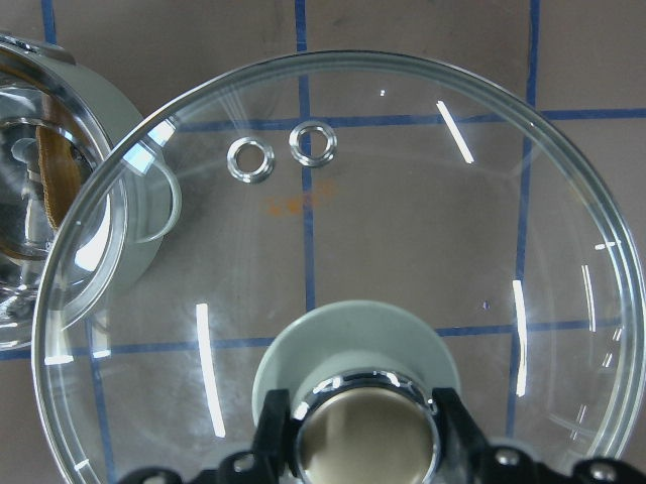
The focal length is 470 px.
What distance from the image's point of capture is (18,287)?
16.88 inches

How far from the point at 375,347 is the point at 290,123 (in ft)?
1.03

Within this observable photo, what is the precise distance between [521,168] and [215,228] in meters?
0.30

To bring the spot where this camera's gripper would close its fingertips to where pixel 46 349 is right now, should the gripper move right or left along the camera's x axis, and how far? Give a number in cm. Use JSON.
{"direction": "left", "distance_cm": 12.2}

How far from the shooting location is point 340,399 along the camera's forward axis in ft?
0.42

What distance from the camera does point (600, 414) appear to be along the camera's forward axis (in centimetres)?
20.0

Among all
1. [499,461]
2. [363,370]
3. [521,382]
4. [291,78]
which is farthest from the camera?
[521,382]

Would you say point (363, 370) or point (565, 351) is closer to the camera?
point (363, 370)

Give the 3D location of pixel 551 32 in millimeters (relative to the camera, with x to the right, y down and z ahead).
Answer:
(225, -209, 470)

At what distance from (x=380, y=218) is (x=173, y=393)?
28.5 cm

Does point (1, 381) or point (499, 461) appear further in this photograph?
point (1, 381)

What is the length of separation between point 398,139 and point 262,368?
0.35m

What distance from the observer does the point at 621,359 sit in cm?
19.4

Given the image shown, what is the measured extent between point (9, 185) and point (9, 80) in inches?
4.07

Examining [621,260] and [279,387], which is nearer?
[279,387]

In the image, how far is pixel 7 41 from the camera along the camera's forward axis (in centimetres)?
33.4

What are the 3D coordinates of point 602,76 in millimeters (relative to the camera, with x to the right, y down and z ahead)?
(283, -169, 482)

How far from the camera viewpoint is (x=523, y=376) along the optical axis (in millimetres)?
505

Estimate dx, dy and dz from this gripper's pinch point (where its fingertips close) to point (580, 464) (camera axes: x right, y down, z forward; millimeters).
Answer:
(47, -8, -53)

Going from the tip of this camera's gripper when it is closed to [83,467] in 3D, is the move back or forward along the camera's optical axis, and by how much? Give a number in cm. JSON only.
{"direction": "forward", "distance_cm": 3.0}

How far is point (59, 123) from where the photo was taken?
1.367ft

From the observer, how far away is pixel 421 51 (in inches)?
18.48

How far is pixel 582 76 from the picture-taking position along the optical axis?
481mm

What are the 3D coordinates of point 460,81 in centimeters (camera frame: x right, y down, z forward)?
(5.0, -6.1, 17.9)

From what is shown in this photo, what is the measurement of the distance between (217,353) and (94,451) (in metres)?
0.30

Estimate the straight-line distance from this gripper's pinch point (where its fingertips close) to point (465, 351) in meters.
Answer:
0.39

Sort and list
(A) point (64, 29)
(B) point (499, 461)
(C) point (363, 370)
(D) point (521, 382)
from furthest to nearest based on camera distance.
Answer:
(D) point (521, 382), (A) point (64, 29), (C) point (363, 370), (B) point (499, 461)
